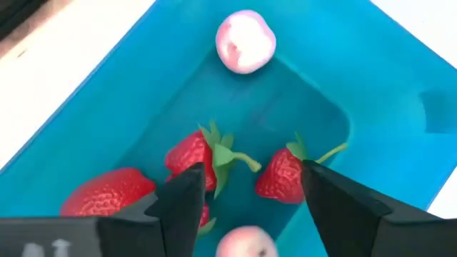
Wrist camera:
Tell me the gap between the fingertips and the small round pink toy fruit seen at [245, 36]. about 7.0 centimetres
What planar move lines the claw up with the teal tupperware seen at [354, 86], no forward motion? right by 6.1 centimetres and up by 3.5 centimetres
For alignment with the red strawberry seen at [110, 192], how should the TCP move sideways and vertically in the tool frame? left by 6.7 centimetres and down by 0.9 centimetres
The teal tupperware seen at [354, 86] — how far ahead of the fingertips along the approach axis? about 3.6 centimetres
